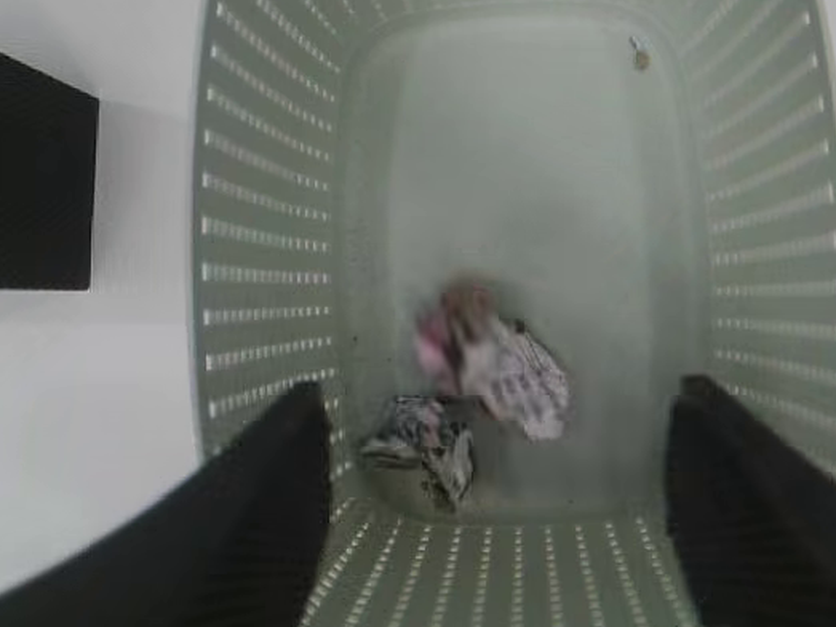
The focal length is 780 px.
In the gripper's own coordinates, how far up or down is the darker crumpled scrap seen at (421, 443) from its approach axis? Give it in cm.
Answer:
9.4 centimetres down
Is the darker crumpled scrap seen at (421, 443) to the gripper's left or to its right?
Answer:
left
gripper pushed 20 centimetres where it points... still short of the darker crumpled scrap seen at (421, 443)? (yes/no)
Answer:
no
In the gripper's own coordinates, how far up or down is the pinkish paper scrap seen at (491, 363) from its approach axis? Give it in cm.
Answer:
7.5 centimetres down
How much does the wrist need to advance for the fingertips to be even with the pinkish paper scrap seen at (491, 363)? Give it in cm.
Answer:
approx. 12.4 centimetres
